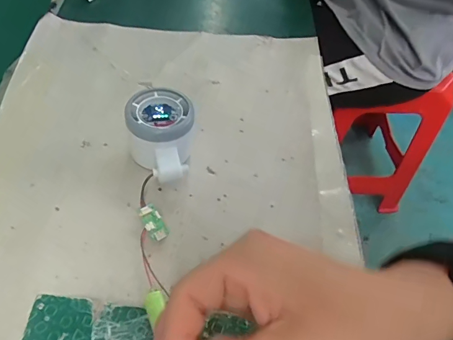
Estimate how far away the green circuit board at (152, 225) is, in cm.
31.0
